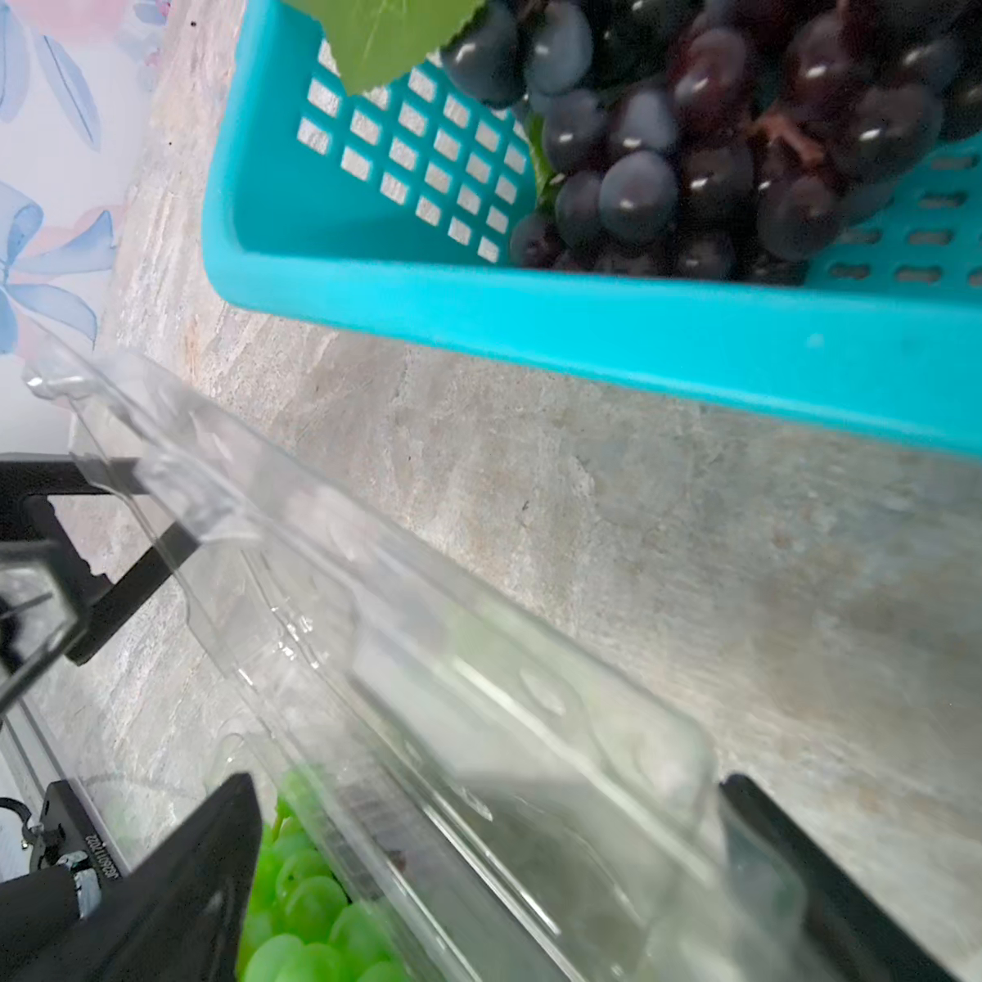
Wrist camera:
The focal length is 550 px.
To get the tool pointing straight at the big green leaf at (x=385, y=35), which way do I go and by how much? Round it. Tell me briefly. Answer: 0.03 metres to the left and 0.12 metres up should do it.
